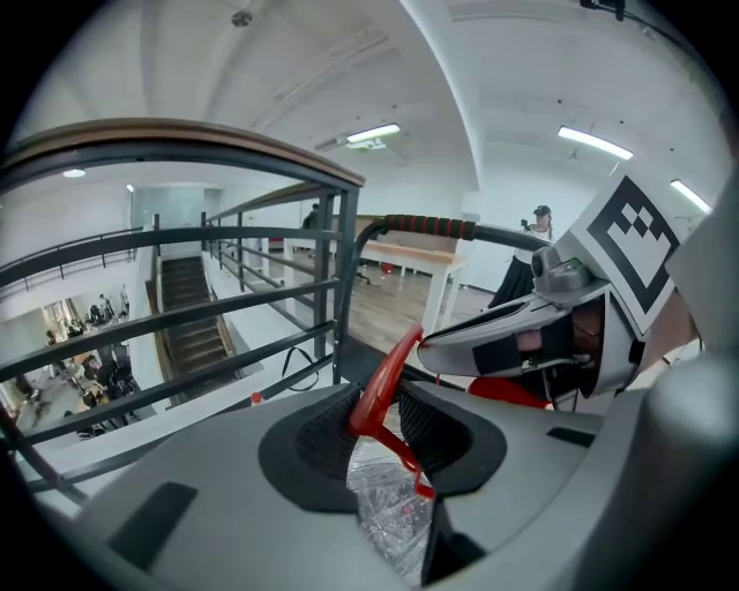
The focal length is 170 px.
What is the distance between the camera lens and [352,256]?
0.420 meters

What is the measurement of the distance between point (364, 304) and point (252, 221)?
5.252 m

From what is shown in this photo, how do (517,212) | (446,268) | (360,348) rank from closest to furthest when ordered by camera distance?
(360,348)
(446,268)
(517,212)

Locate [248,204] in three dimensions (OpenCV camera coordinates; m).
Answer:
(-1.033, -0.752, 1.154)

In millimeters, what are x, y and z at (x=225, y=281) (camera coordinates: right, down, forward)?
(-2226, -237, 2143)

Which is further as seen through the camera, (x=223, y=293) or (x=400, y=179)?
(x=400, y=179)

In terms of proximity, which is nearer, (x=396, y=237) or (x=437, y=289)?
(x=437, y=289)

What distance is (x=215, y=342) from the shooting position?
9.914 feet

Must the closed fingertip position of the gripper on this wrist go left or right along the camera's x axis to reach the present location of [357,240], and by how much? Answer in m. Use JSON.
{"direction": "left", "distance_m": 0.053}

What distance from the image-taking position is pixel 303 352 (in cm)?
91.3

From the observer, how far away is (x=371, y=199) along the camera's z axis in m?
4.703

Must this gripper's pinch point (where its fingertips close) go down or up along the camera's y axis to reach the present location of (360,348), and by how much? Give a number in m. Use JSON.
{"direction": "down", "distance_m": 0.072}

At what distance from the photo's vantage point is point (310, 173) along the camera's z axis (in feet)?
1.399

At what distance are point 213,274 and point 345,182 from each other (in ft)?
11.528

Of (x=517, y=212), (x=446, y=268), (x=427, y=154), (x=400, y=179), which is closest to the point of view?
(x=446, y=268)

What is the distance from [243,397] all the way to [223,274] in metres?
2.724

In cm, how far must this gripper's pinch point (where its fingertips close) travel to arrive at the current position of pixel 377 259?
73.2

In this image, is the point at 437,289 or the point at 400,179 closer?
the point at 437,289

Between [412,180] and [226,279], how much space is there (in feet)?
14.803

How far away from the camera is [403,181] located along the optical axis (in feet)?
13.327

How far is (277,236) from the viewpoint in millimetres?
425

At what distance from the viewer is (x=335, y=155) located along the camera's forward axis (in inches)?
191.79

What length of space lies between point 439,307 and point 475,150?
2.701 meters

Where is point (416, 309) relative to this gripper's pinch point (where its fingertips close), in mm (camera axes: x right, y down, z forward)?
(495, 108, 2034)

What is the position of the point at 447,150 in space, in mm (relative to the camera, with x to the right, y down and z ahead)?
(1656, -3395, 3205)

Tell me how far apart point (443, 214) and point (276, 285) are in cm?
395.6

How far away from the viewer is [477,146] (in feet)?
6.502
